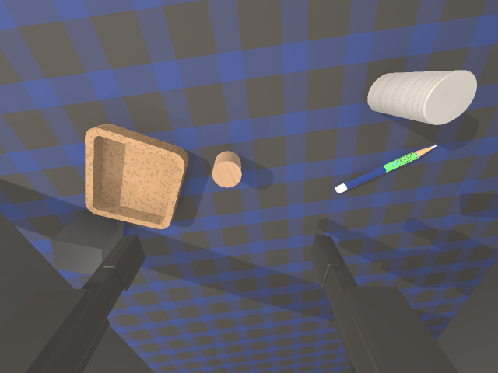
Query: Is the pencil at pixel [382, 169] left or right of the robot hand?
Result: right
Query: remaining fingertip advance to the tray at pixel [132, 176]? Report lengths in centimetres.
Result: 11.6
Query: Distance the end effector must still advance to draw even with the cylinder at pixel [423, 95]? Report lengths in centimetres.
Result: 6.9
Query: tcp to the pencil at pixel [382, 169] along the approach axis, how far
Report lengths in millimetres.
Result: 125
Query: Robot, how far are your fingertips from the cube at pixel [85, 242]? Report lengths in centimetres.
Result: 19.0
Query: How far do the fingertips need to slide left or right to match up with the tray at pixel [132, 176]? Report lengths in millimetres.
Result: left by 115
